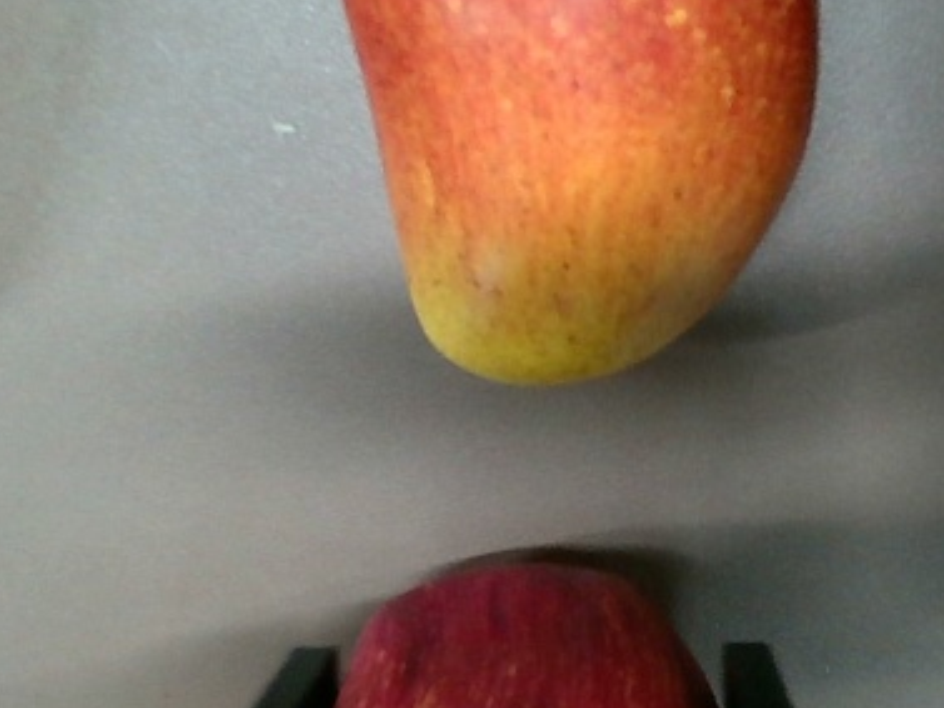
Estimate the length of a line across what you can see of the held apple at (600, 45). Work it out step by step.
True size ≈ 5.7 cm
Endpoints: (356, 50), (814, 41)
Size in the image = √((814 - 356)² + (50 - 41)²) = 458 px
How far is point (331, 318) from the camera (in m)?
0.17
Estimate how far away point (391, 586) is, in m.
0.18
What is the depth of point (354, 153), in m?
0.16
